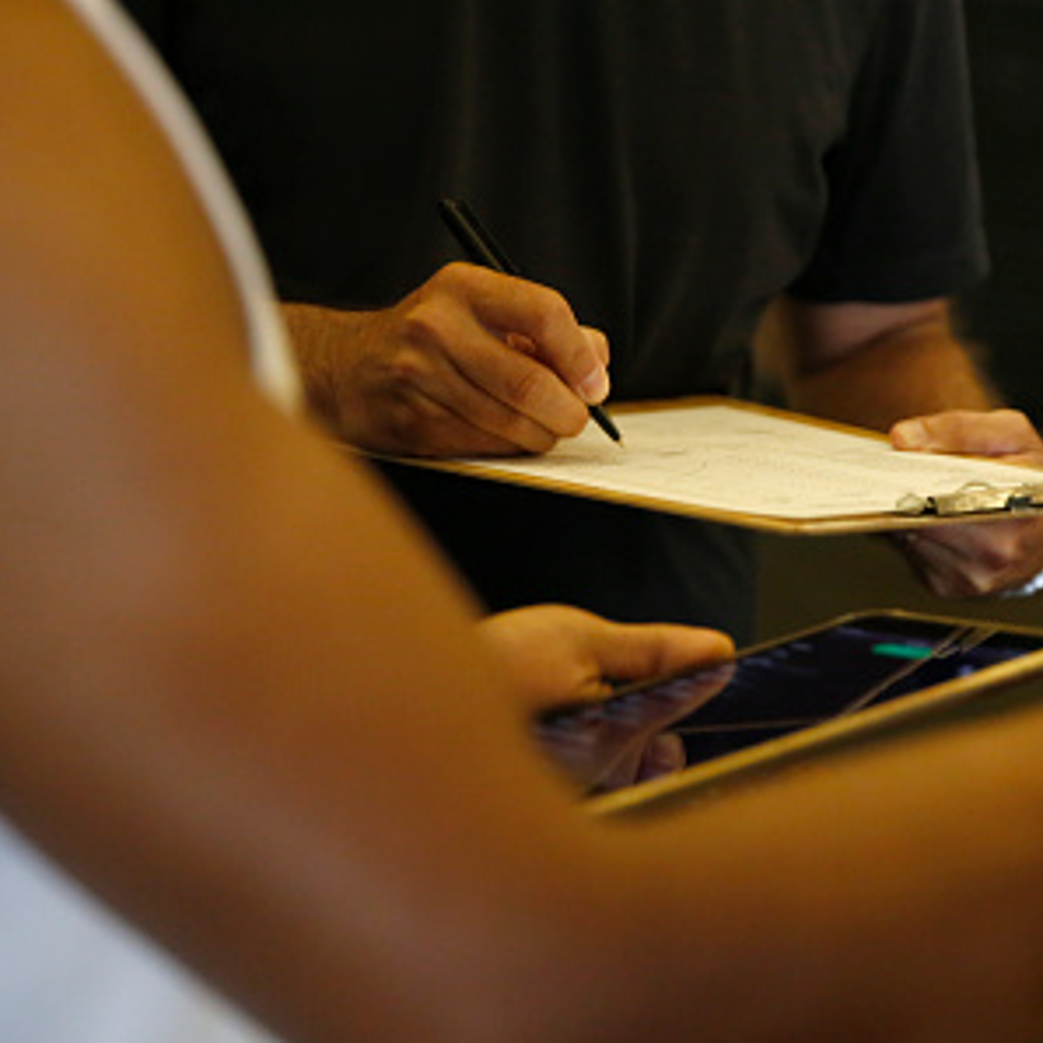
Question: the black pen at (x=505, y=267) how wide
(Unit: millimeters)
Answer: 9mm

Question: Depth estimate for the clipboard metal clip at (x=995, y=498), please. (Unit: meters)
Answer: 1.087m

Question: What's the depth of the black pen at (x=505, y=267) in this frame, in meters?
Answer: 1.190m

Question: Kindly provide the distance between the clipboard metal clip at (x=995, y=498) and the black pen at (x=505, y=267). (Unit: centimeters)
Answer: 23.5cm

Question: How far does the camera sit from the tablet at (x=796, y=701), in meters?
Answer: 1.011m

